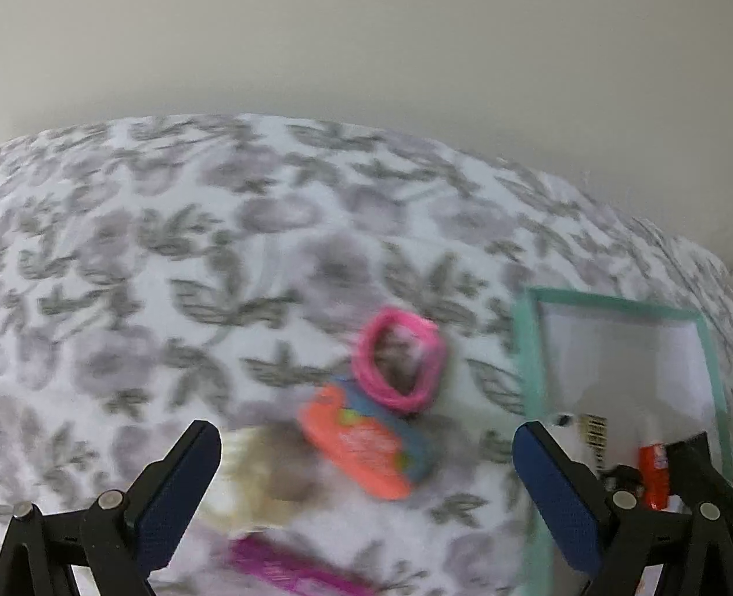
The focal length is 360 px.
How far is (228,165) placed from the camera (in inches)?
11.78

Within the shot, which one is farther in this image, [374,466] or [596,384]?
[596,384]

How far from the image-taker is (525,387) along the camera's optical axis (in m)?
0.21

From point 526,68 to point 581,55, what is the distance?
0.206 feet

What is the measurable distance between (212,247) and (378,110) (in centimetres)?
22.3

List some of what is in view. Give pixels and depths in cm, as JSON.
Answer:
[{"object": "magenta bar", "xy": [302, 578], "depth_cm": 14.1}, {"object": "floral bedspread", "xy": [133, 273], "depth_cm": 23.4}]

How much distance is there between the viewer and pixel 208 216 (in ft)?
0.88

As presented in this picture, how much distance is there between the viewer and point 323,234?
260 mm

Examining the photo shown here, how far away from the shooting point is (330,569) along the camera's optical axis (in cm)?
15.3

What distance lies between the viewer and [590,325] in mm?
246

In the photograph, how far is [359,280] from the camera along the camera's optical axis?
0.25 metres

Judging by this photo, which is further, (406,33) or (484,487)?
(406,33)

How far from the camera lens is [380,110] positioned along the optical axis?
0.34 m

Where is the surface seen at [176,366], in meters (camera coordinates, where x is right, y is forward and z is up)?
(-0.121, 0.203, -0.042)

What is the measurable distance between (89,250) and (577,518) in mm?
356

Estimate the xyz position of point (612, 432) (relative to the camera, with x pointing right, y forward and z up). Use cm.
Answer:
(18.2, 20.4, -9.5)

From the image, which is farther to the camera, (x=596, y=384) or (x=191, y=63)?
(x=191, y=63)

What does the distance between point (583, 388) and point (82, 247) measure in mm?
426
